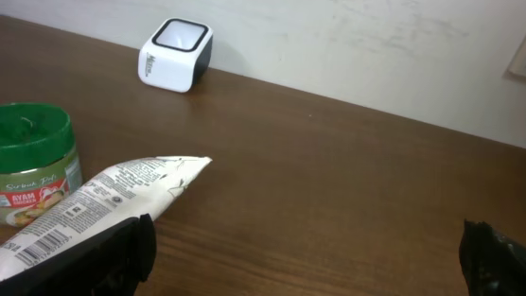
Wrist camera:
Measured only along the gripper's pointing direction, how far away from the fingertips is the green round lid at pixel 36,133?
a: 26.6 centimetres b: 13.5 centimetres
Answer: b
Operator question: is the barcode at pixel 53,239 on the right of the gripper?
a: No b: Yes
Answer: a
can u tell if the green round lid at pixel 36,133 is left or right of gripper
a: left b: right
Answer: a
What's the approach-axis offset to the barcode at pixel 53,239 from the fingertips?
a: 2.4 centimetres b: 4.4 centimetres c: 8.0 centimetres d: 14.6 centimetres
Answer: c
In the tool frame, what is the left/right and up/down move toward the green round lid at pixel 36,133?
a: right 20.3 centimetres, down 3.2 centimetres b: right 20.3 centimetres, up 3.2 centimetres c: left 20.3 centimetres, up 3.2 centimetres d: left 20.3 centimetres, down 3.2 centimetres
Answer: d
